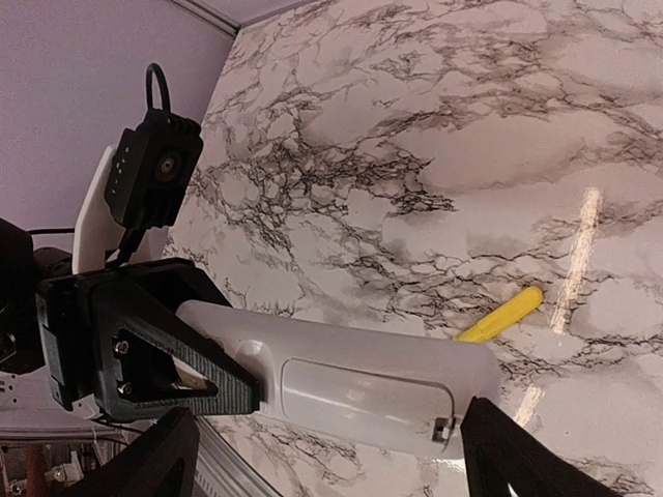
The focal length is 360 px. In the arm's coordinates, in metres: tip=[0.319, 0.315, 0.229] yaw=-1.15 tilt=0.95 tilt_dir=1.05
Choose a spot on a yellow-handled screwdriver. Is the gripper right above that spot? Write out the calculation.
Yellow-handled screwdriver: pixel (508, 315)
Where the gripper would land: (365, 413)
Error right in the image ~ 0.014 m
Error up in the image ~ 0.036 m
Image right, in the arm's axes = (cos(yaw), sin(yaw)) = (cos(-1.15), sin(-1.15)) = (0.408, -0.913)
Image up, in the arm's axes = (-sin(yaw), cos(yaw)) = (0.913, 0.408)
Move = error right * image right + error up * image up = 0.014 * (0.408, -0.913) + 0.036 * (0.913, 0.408) = (0.039, 0.002) m
New position = tip + move = (0.319, 0.315) + (0.039, 0.002) = (0.358, 0.317) m
Distance to move = sqrt(0.039**2 + 0.002**2) = 0.039 m
Lined up (within 0.02 m)? 0.039 >= 0.02, so no
